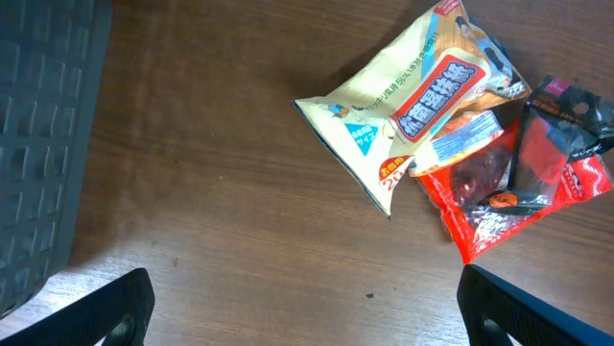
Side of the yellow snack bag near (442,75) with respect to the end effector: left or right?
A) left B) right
B
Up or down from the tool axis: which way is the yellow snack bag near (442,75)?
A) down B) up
B
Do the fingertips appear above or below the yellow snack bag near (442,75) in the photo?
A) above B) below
B
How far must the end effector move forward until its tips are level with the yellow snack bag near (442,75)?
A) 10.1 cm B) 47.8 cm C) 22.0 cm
C
